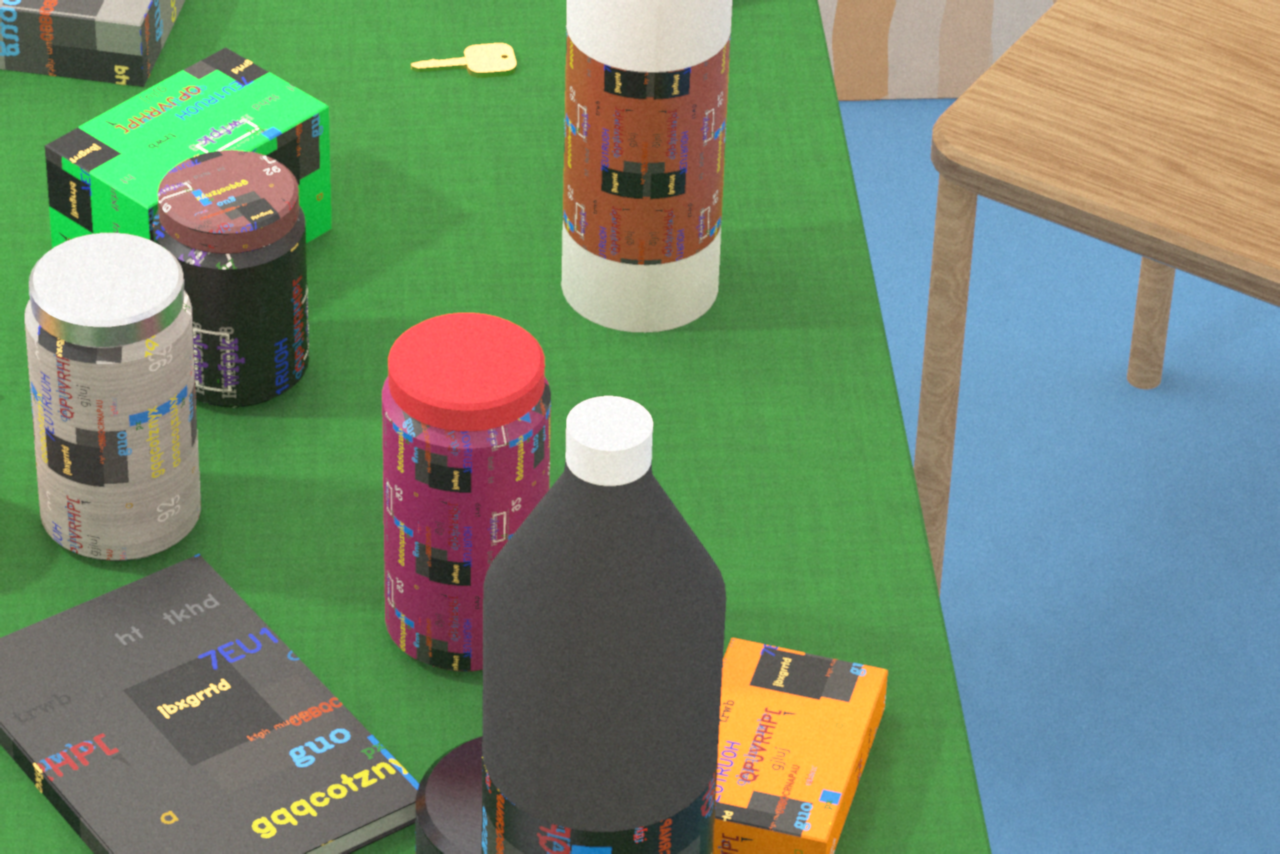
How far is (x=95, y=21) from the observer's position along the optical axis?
2179 millimetres

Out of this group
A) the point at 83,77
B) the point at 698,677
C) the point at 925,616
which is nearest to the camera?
the point at 698,677

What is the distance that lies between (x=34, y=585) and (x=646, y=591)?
46.8 centimetres

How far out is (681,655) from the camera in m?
1.53

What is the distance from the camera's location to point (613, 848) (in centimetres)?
157.2

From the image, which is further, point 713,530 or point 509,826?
point 713,530

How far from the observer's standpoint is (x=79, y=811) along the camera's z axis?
1.77 metres

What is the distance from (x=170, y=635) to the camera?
1.86 meters

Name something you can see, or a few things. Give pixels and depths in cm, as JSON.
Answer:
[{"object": "box", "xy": [791, 747], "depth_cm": 179.6}]

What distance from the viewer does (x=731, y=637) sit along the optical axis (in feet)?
6.18

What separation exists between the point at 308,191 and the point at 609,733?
608 millimetres

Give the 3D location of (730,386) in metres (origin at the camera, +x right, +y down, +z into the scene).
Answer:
(0.043, -0.019, 2.022)

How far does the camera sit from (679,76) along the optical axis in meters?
1.96

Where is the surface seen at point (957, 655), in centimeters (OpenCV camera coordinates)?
(23.9, 17.2, 323.1)

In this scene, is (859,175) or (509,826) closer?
(509,826)

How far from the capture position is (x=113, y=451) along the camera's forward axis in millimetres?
1865

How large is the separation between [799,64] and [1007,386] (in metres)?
1.28

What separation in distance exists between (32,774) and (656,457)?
1.131ft
